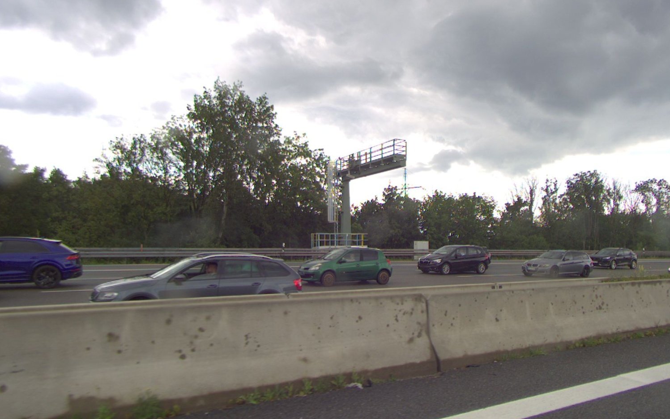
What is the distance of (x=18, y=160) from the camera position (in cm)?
7510

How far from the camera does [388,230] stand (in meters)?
75.4

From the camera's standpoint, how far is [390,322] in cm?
494

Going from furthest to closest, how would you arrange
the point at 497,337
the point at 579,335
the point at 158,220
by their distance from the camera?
the point at 158,220, the point at 579,335, the point at 497,337

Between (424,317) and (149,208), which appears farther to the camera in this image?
(149,208)

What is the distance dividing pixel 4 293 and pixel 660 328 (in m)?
16.0

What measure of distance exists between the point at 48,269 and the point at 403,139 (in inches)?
869

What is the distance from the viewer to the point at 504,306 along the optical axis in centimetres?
582

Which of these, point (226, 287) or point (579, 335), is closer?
point (579, 335)

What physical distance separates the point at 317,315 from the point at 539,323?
11.3 ft

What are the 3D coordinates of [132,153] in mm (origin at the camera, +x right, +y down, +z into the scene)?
(-22130, -5878, 48830)

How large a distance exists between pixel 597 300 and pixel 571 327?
3.06 ft

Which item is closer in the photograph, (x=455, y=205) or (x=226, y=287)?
(x=226, y=287)

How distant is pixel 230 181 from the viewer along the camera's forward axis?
50.4m

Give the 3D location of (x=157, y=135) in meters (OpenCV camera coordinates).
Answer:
(-21.72, -8.64, 54.86)

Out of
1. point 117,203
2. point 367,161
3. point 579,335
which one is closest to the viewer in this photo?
point 579,335

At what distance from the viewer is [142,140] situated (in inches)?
1896

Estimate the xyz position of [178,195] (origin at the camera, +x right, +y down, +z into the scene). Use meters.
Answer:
(-19.47, -1.66, 55.23)

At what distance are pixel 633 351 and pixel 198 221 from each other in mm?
55886

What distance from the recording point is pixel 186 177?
59471 millimetres

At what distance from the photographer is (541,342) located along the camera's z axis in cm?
587

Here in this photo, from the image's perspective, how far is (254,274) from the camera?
9937mm

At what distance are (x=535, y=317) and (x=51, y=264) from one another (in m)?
15.1
